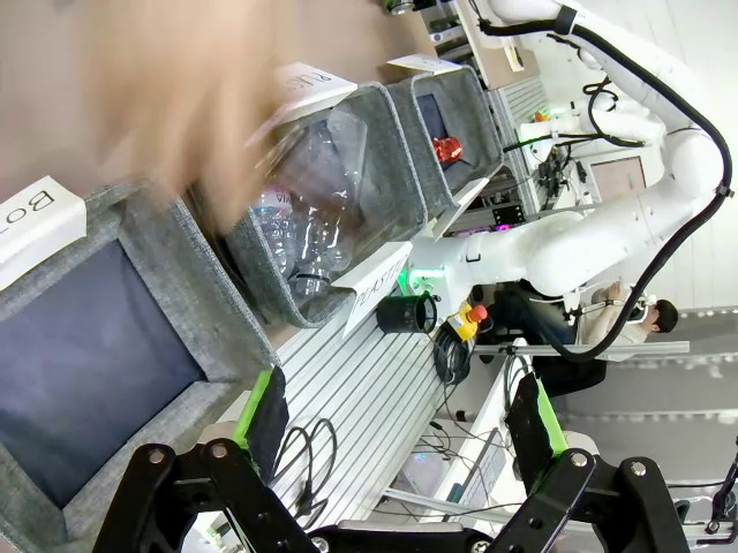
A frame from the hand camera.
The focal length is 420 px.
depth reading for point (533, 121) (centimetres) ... 180
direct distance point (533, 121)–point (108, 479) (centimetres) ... 205
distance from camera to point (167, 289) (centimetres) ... 37
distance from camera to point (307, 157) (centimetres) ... 54
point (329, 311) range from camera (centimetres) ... 45
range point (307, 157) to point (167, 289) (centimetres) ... 27
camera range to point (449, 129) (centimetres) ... 84
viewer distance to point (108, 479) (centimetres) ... 30
